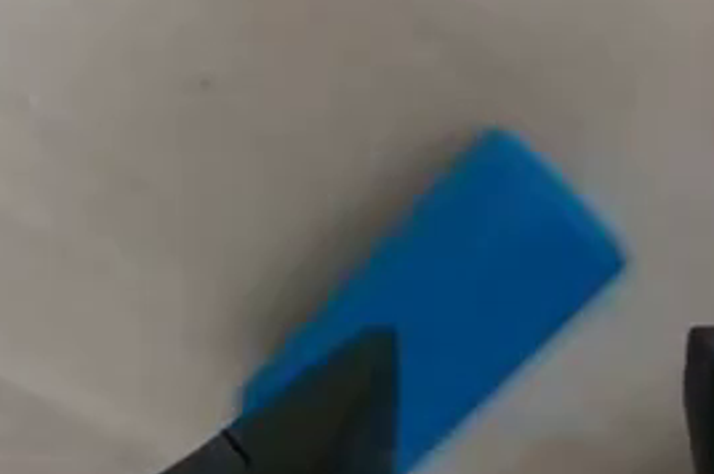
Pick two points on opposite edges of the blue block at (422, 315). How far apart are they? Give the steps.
Real size ≈ 2.9 cm
Endpoints: (365, 258), (497, 390)
Size in pixels = √((497 - 365)² + (390 - 258)²) = 187 px
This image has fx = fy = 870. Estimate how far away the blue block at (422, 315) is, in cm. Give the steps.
Distance from the camera = focal length · real size / size in pixels = 870 · 2.9 / 187 = 13.5 cm
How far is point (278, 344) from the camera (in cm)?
15.0
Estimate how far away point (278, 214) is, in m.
0.14
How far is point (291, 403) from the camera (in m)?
0.08
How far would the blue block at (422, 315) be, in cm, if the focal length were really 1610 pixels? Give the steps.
Distance from the camera = focal length · real size / size in pixels = 1610 · 2.9 / 187 = 25.0 cm
